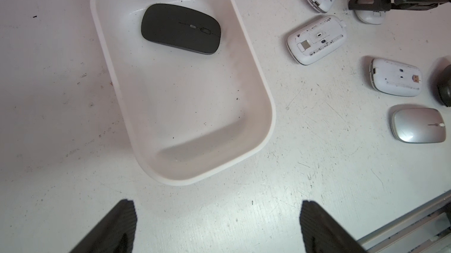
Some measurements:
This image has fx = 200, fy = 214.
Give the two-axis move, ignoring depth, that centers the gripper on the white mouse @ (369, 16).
right by 27.0 cm and up by 5.0 cm
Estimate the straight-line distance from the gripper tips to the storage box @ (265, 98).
17.1 cm
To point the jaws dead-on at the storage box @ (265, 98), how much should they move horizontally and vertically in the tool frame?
right by 5.2 cm and down by 2.3 cm
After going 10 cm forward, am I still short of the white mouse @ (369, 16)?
yes
